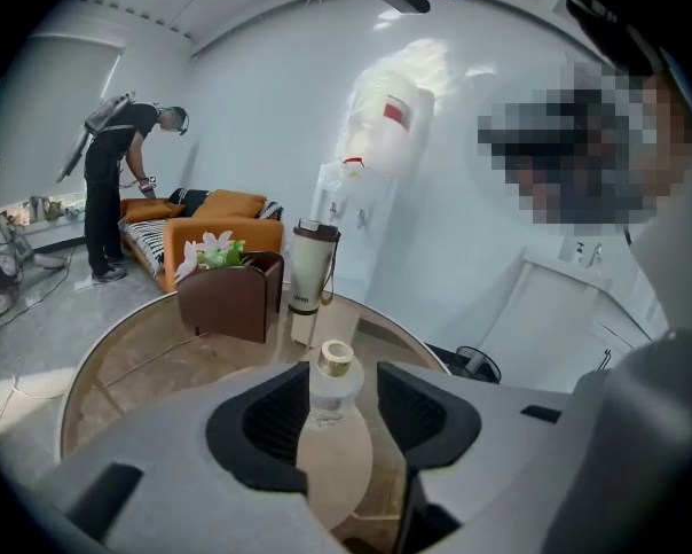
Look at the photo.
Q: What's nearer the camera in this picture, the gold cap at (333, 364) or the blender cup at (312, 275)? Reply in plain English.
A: Between the blender cup at (312, 275) and the gold cap at (333, 364), the nearer to the camera turns out to be the gold cap.
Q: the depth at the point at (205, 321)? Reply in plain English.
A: In this image, the depth of the point at (205, 321) is roughly 23.6 centimetres.
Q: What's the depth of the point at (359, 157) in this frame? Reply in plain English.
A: Along the camera's viewing axis, the point at (359, 157) is 59.0 centimetres out.
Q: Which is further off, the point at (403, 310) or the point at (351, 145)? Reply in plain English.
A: Of the point at (403, 310) and the point at (351, 145), the camera is farther from the point at (403, 310).
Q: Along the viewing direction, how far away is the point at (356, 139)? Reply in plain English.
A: The distance from the camera to the point at (356, 139) is 56.8 centimetres.
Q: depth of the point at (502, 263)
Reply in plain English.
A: Looking through the camera, the point at (502, 263) is about 71.8 centimetres away.
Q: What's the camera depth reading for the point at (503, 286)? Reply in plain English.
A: Seen from the camera, the point at (503, 286) lies at a depth of 73.9 centimetres.
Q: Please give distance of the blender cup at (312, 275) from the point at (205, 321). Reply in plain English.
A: A straight line from the blender cup at (312, 275) to the point at (205, 321) would be 20.6 centimetres long.
